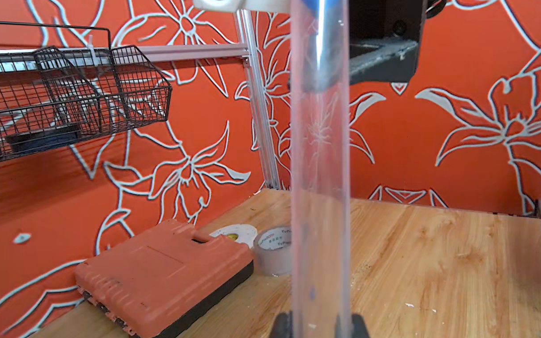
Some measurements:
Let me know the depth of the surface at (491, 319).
about 13.5 in
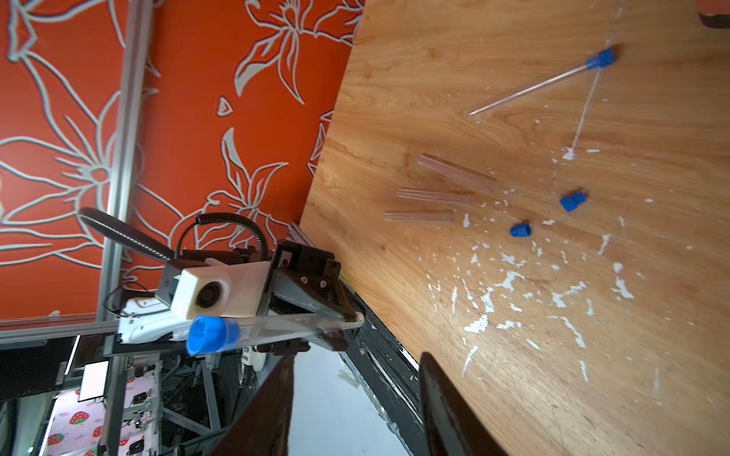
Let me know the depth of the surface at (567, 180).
about 11.8 in
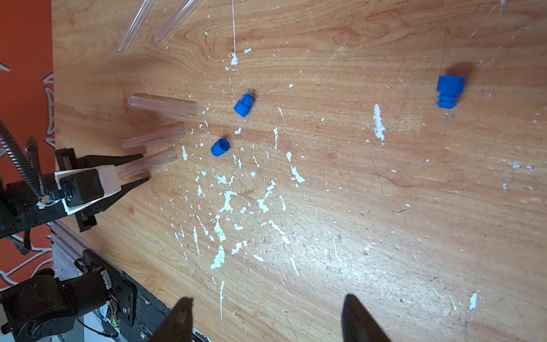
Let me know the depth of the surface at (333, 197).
about 10.0 in
